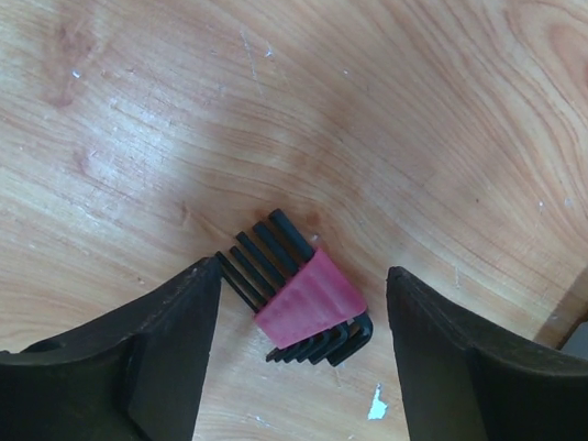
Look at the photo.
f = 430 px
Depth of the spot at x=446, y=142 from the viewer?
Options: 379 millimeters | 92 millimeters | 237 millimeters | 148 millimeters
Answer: 148 millimeters
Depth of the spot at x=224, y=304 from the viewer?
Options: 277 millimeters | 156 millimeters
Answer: 156 millimeters
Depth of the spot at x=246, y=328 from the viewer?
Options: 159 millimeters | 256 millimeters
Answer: 159 millimeters
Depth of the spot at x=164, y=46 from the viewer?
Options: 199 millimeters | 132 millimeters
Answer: 132 millimeters
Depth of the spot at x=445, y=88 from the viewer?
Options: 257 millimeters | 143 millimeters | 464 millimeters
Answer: 143 millimeters
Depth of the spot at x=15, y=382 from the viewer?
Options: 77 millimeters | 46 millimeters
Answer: 46 millimeters
